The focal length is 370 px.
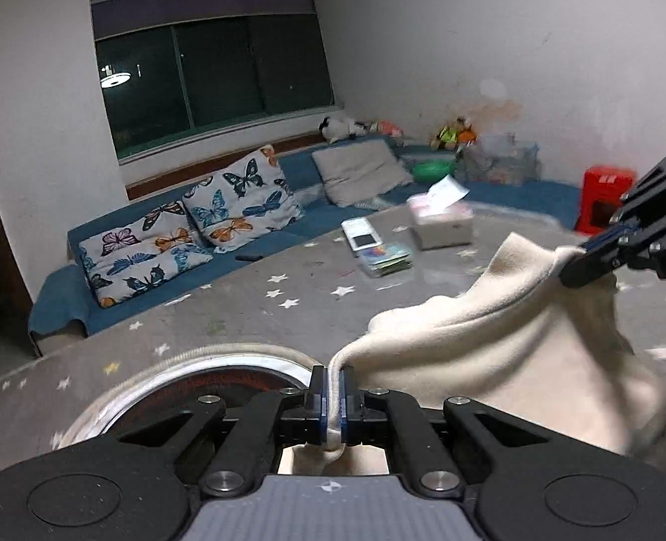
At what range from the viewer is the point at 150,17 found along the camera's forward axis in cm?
208.8

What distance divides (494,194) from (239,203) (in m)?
1.367

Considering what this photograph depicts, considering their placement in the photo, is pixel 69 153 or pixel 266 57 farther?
pixel 266 57

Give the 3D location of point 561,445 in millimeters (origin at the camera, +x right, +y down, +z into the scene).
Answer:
(50, 38, 62)

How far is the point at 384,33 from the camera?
7.993 ft

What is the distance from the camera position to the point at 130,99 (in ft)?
7.302

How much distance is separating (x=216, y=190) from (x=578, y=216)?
1.883 meters

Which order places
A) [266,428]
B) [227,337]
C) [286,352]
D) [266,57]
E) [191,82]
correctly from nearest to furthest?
[266,428] → [286,352] → [227,337] → [191,82] → [266,57]

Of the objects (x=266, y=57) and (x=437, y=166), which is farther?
(x=266, y=57)

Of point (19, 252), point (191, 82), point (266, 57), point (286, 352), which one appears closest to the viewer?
point (286, 352)

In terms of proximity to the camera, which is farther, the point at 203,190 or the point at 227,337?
the point at 203,190

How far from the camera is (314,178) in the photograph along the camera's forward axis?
7.608ft

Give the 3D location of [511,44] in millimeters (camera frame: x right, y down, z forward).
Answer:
(1066, -1367, 1724)

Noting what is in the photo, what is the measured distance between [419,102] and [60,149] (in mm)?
2398

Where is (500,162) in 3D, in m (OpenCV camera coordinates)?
(0.966, -0.633, 1.917)

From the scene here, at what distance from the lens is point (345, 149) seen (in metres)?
2.357

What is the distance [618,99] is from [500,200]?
0.938 meters

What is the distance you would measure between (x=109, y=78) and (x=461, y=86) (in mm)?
2508

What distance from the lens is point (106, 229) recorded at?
1658mm

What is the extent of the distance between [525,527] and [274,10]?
11.638ft

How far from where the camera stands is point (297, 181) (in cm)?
224.5

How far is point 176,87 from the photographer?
2.412m

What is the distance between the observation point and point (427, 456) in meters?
0.066
